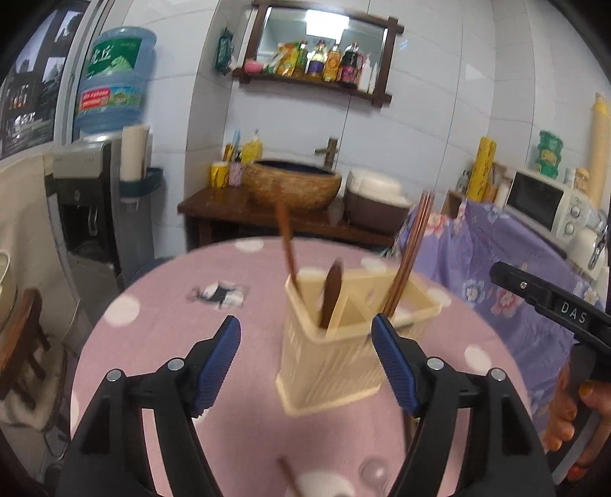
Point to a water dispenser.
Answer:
(111, 191)

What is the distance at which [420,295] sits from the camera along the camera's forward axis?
0.733 feet

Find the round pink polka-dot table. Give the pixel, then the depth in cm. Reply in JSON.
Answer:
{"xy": [160, 344], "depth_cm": 26.5}

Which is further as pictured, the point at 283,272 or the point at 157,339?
the point at 283,272

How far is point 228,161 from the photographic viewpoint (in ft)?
3.368

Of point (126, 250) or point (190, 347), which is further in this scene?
point (126, 250)

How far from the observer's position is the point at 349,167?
1.121 metres

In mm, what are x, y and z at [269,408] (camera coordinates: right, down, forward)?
(-43, 176, 227)

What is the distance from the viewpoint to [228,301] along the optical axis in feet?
1.231

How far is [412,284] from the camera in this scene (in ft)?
0.773

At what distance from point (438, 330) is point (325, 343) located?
14.04 inches

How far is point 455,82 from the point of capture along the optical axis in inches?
32.99

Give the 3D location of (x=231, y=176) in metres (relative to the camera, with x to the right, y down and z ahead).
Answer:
(-0.339, -0.367, 0.992)

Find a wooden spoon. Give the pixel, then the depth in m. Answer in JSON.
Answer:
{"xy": [331, 296], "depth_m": 0.210}

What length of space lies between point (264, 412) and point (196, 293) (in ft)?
0.784

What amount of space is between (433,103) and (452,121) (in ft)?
0.514

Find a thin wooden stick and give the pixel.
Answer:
(286, 241)

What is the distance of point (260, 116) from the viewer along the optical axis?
98.9 cm

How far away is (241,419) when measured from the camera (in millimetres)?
208

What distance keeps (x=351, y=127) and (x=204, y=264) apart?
0.970m

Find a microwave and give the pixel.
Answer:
(546, 203)

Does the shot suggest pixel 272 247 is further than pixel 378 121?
No

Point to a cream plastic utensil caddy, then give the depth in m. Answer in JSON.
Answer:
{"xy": [336, 344], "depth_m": 0.160}
